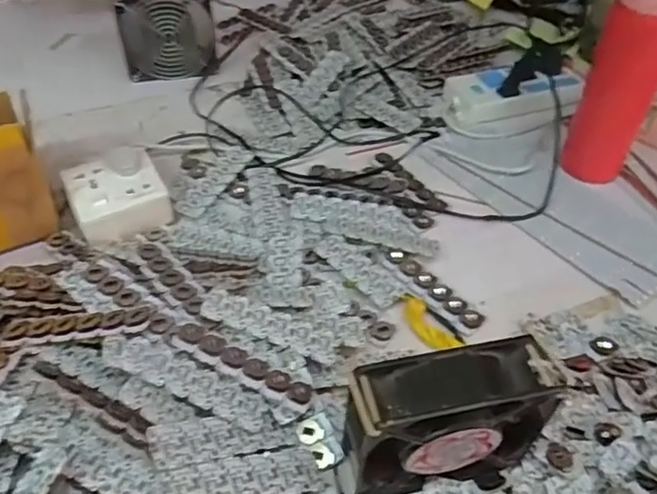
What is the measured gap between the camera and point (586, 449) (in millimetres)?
429

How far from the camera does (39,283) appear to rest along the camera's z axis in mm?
472

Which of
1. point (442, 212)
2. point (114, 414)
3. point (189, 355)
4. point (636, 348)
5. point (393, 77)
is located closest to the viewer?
point (114, 414)

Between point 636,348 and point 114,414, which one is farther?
point 636,348

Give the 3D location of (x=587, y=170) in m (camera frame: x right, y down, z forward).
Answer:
(0.280, -0.084, 0.643)

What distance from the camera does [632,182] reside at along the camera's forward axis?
2.109 ft

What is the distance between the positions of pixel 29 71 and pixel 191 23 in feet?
0.826

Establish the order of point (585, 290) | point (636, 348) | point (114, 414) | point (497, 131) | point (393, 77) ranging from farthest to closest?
point (393, 77), point (497, 131), point (585, 290), point (636, 348), point (114, 414)

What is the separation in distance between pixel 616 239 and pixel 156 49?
0.571m

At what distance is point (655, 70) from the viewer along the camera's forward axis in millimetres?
555

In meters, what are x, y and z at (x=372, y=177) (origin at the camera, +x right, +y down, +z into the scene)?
(0.046, -0.074, 0.620)

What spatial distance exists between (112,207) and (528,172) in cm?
43.5

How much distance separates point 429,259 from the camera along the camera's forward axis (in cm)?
55.0

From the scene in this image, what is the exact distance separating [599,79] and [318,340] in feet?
1.288

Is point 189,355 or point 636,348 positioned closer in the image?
point 189,355

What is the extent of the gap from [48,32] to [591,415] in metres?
0.848

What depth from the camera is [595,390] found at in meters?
0.449

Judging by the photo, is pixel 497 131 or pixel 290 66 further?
pixel 290 66

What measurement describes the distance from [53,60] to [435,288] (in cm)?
63.1

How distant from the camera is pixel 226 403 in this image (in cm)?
41.0

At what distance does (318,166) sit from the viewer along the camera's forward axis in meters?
0.639

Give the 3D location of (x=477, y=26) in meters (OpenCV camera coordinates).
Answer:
(0.223, -0.330, 0.873)

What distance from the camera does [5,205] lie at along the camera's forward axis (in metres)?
0.508
